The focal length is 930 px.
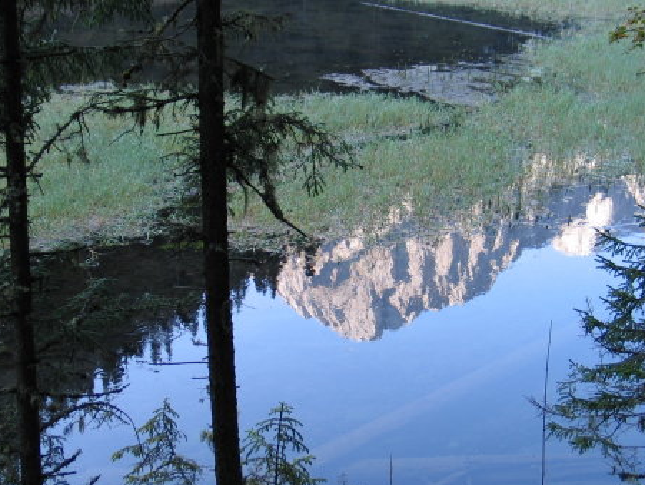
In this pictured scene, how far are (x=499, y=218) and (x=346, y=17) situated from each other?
69.8 feet

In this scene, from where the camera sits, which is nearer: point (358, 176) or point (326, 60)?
point (358, 176)

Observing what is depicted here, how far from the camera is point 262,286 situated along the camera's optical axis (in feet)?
50.3

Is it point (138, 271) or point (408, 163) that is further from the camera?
point (408, 163)

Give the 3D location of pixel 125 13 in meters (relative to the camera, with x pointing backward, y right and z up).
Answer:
(-6.69, -1.42, 1.65)

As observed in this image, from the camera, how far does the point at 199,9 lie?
621cm

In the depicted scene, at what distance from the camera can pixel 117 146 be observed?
21.4m

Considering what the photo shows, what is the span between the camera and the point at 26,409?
6.54 metres

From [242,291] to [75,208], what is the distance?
4185mm

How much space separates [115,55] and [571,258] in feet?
39.7

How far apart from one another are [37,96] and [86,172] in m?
13.1

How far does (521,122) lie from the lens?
24.1 meters

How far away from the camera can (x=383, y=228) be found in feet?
57.7

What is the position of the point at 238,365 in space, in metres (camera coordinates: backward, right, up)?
(-13.12, -1.19, -1.74)

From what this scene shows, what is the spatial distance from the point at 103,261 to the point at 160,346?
2988 millimetres

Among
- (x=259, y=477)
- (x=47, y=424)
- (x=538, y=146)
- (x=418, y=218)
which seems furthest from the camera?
(x=538, y=146)

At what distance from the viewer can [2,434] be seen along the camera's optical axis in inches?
288

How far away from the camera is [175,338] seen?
1353cm

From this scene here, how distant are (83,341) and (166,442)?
2.72 metres

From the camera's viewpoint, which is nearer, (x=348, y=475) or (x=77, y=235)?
(x=348, y=475)

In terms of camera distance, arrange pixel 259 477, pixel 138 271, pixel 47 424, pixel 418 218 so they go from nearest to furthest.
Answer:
pixel 47 424 < pixel 259 477 < pixel 138 271 < pixel 418 218

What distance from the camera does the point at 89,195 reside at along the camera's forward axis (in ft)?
59.3

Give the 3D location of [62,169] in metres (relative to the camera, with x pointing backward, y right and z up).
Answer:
(-19.86, -5.56, 1.56)
